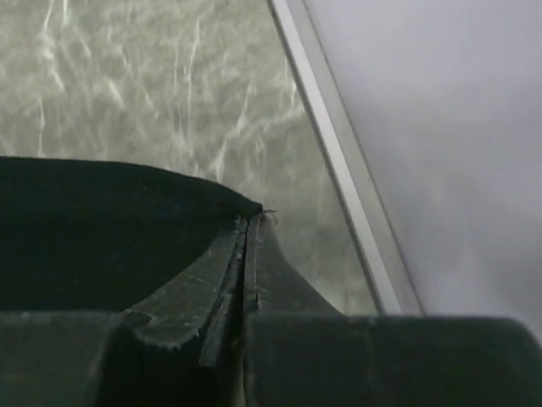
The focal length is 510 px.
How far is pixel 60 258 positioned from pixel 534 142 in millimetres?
218

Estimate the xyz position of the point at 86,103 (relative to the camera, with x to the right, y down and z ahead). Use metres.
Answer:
(-0.116, -0.063, 0.316)

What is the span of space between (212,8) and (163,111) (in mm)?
80

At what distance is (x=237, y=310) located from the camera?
8.7cm

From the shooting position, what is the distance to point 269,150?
12.12 inches

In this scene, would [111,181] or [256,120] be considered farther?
[256,120]

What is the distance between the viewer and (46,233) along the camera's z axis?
255 millimetres

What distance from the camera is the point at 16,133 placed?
31.1 centimetres

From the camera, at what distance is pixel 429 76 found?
0.213 m

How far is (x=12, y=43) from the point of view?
326 millimetres

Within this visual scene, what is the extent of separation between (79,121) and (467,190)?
22.8 centimetres

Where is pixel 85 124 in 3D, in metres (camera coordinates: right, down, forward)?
(-0.115, -0.049, 0.312)

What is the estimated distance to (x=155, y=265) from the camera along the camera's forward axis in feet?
0.837

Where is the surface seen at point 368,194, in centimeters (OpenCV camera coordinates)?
(6.1, -0.6, 32.1)

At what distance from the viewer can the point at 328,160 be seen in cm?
31.0

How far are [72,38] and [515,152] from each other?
28.0cm

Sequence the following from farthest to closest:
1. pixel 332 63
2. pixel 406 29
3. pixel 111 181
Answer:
1. pixel 332 63
2. pixel 111 181
3. pixel 406 29

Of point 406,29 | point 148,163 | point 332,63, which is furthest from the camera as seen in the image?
point 332,63

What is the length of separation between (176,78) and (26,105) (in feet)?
0.312

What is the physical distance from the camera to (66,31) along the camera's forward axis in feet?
1.078

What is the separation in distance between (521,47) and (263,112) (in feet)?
0.606

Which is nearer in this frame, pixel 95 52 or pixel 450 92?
pixel 450 92

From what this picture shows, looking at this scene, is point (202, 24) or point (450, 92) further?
point (202, 24)
